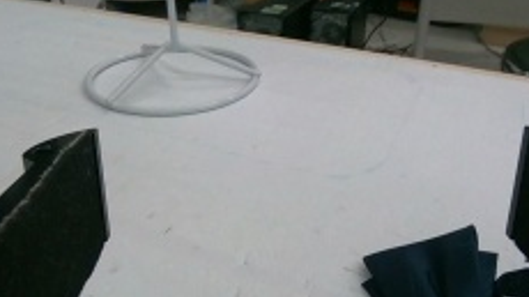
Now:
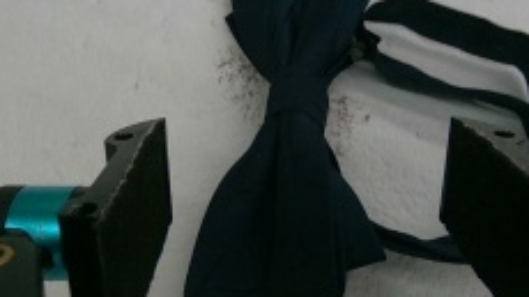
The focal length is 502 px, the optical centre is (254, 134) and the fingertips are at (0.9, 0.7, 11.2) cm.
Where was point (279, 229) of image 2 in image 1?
out of view
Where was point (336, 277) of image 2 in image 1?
out of view
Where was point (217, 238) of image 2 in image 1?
out of view
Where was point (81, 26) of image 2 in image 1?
[232, 281]
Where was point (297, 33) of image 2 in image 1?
[445, 291]
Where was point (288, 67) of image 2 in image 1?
out of view
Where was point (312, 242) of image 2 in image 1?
out of view
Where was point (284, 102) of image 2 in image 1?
out of view
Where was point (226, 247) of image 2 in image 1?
out of view
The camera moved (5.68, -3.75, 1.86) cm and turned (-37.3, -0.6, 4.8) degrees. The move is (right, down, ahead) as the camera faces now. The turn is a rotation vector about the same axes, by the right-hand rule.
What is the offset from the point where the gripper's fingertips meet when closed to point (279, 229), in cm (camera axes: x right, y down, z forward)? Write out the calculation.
Match in image 1: out of view, so can't triangulate
Depth ≈ 11.4 cm
Right of the camera = (x - centre x) · depth / focal length = (279 - 254) · 11.4 / 502 = 0.6 cm
Down from the camera = (y - centre y) · depth / focal length = (229 - 134) · 11.4 / 502 = 2.2 cm
Offset = (right, down, depth) - fingertips = (0.6, 2.2, 11.4) - (0.9, 0.7, 11.2) = (-0.3, 1.5, 0.2) cm
Is that point where the fingertips would close? maybe
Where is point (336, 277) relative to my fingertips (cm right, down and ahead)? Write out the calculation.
Match in image 1: out of view, so can't triangulate
Depth ≈ 11.1 cm
Right of the camera = (x - centre x) · depth / focal length = (336 - 254) · 11.1 / 502 = 1.8 cm
Down from the camera = (y - centre y) · depth / focal length = (277 - 134) · 11.1 / 502 = 3.2 cm
Offset = (right, down, depth) - fingertips = (1.8, 3.2, 11.1) - (0.9, 0.7, 11.2) = (0.9, 2.5, -0.1) cm
Is that point where the fingertips would close? no
